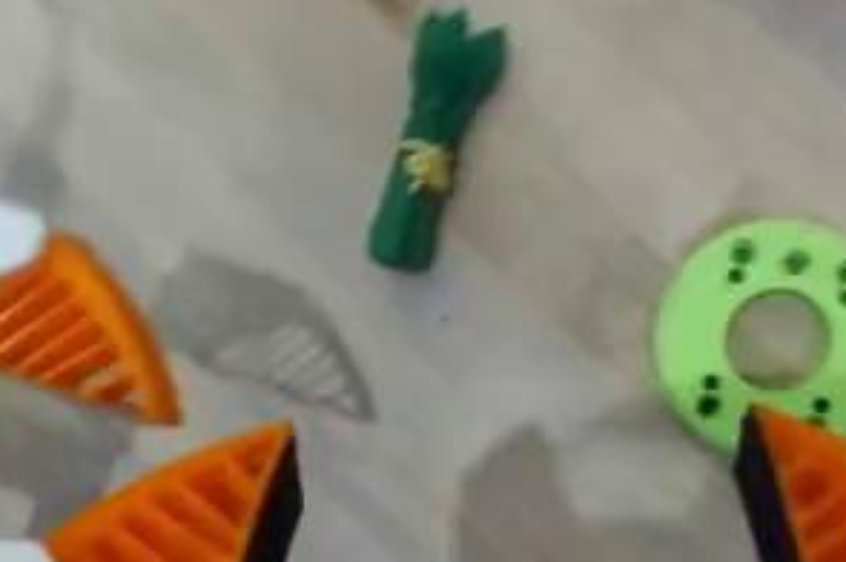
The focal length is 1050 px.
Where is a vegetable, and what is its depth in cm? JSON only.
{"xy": [434, 139], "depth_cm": 40.5}
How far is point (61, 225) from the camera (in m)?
0.450
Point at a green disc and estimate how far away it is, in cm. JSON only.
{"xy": [784, 336], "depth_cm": 39.9}
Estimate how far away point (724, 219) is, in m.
0.405
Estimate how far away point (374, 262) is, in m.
0.403
